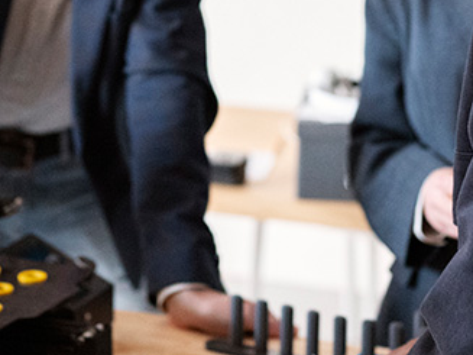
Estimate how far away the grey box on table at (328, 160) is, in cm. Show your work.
Edges: (325, 122), (325, 200)
Real span ~ 16.8 cm
Apparent span = 200 - 122 = 78 px
Focal length ~ 1210 px
Depth = focal length * real span / apparent span = 1210 * 16.8 / 78 = 260.6 cm
